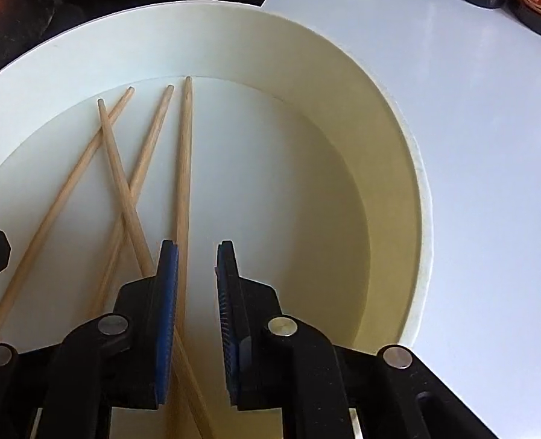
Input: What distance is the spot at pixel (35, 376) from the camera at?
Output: about 63 millimeters
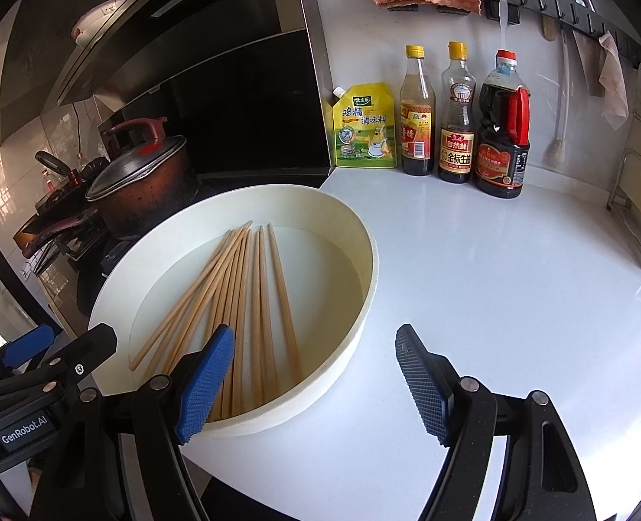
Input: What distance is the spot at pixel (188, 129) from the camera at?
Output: about 556 millimeters
